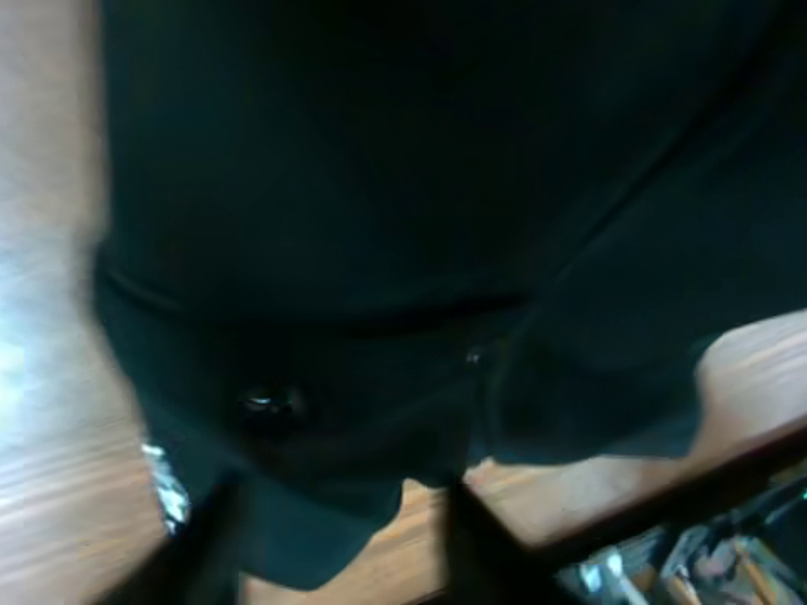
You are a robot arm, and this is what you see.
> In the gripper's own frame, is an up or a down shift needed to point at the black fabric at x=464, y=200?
up
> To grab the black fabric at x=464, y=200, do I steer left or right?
right
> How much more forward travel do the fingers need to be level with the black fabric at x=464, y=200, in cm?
8.4 centimeters
